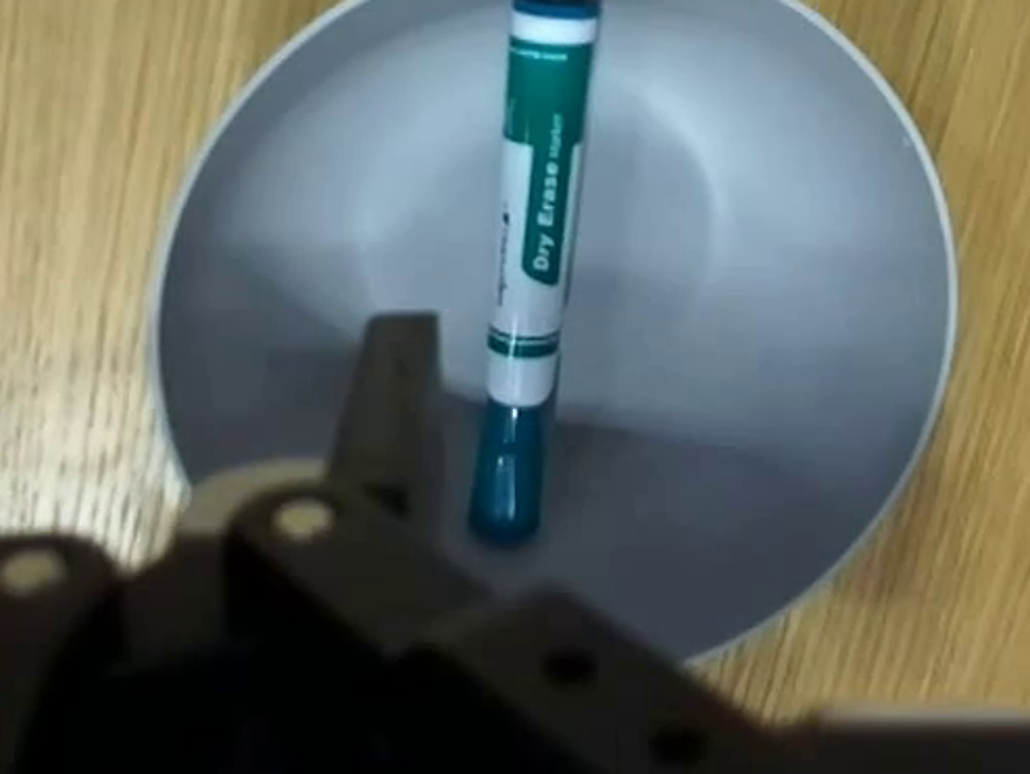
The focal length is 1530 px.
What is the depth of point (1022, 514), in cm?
42.1
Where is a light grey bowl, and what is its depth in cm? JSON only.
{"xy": [757, 345], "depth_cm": 37.2}
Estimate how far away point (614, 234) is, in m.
0.372
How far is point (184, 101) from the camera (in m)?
0.356
